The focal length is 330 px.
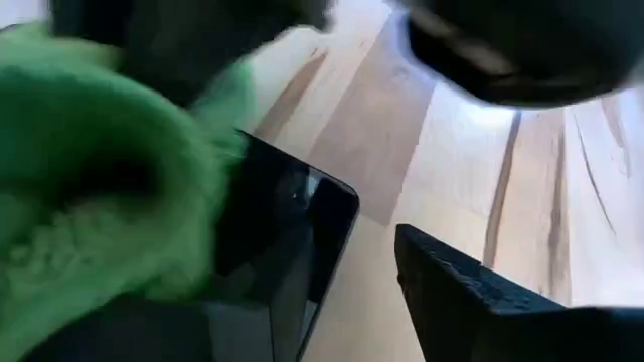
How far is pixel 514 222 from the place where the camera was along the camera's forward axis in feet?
0.479

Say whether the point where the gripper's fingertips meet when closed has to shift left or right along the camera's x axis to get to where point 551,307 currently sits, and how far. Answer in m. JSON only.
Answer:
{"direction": "right", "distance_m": 0.032}

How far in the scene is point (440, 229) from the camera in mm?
135

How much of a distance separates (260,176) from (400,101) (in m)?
0.077

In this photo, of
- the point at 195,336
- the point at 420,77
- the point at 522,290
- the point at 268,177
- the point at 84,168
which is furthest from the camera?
the point at 420,77

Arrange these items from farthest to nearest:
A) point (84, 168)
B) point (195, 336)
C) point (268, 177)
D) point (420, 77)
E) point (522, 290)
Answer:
point (420, 77)
point (268, 177)
point (84, 168)
point (522, 290)
point (195, 336)

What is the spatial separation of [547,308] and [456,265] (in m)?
0.020

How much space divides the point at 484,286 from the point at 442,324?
0.60 inches

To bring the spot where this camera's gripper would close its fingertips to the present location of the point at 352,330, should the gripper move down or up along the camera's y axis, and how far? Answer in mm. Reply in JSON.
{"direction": "down", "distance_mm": 29}

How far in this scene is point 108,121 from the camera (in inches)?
3.20

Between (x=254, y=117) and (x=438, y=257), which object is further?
(x=254, y=117)

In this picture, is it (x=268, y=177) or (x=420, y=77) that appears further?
(x=420, y=77)

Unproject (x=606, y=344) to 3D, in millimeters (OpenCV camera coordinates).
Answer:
(31, 18, 36)

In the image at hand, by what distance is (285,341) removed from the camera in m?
0.068

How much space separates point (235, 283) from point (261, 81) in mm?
101

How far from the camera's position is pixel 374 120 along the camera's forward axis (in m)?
0.147

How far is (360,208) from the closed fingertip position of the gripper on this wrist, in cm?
2.1

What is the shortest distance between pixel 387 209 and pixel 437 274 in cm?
5.7

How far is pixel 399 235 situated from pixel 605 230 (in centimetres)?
12.3

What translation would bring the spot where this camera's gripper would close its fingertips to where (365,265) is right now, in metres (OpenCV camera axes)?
(0.005, 0.010, 0.009)

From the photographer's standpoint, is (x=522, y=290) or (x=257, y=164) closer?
(x=522, y=290)

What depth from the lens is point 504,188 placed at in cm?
15.3

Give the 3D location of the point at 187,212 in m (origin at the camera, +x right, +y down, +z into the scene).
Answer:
(-0.035, 0.007, 0.082)

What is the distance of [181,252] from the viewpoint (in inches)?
3.10

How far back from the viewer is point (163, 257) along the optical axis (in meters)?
0.077

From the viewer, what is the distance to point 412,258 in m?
0.089

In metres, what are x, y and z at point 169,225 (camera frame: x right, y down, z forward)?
(-0.038, 0.010, 0.080)
